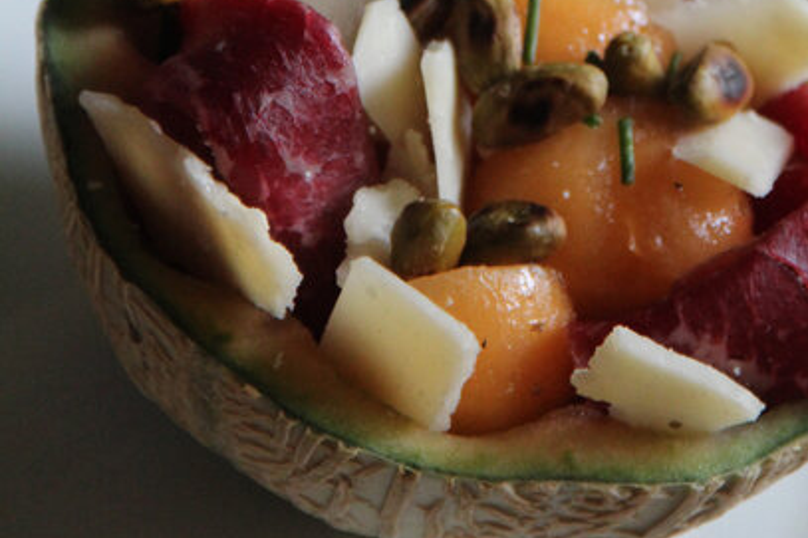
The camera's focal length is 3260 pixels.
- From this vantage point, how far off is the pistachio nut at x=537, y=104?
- 45.3 cm
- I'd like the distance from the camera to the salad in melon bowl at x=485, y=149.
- 45.8 cm
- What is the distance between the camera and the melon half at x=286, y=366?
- 43.7 cm
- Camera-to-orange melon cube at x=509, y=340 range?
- 43.9 cm
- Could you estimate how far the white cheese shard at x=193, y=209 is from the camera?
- 43.6 cm
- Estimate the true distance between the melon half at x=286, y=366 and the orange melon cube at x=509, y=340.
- 3.0 cm
